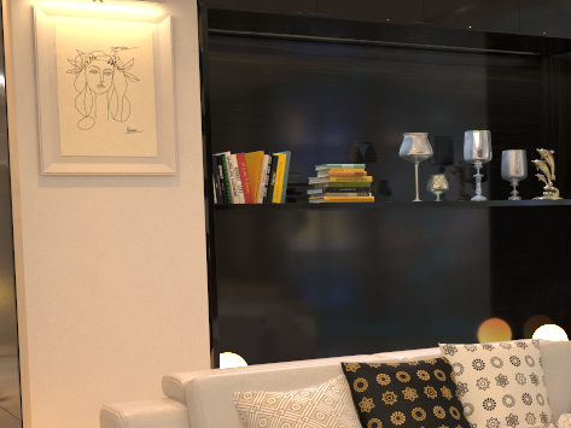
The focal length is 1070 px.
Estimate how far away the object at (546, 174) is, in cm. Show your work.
Edges: (541, 148), (549, 199)
Real size ≈ 30.0 cm
Size in pixels = √((549 − 541)² + (199 − 148)²) = 52 px
Distance from the camera = focal length × real size ÷ size in pixels = 1070 × 30.0 ÷ 52 = 617.3 cm
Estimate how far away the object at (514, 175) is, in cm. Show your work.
Edges: (514, 149), (514, 200)
Real size ≈ 30.7 cm
Size in pixels = 200 − 149 = 51 px
Distance from the camera = focal length × real size ÷ size in pixels = 1070 × 30.7 ÷ 51 = 644.1 cm
